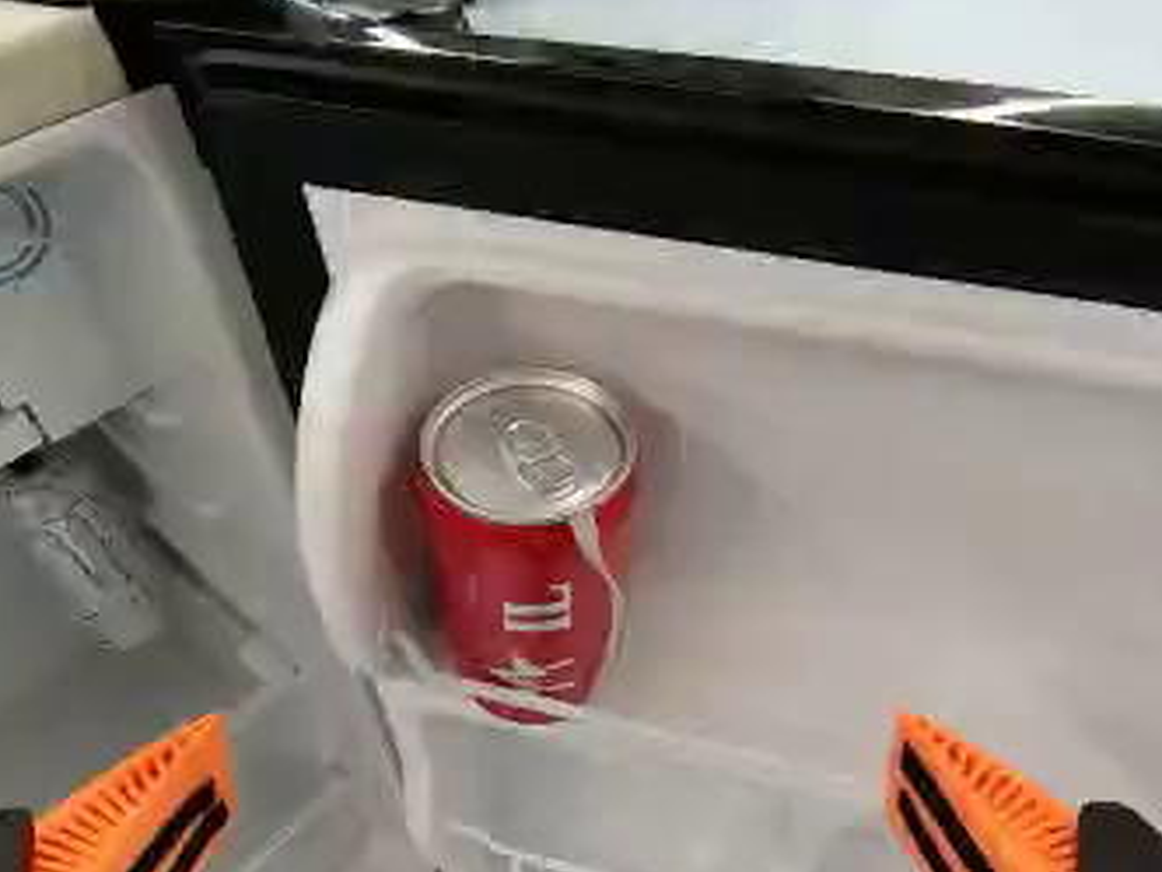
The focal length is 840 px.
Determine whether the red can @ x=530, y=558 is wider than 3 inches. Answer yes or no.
no
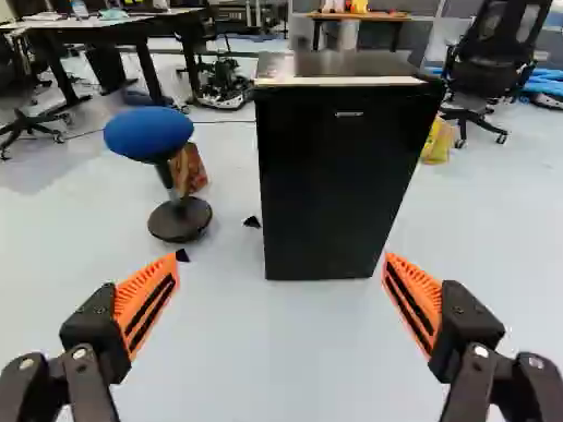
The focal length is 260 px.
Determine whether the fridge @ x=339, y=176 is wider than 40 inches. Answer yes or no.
no
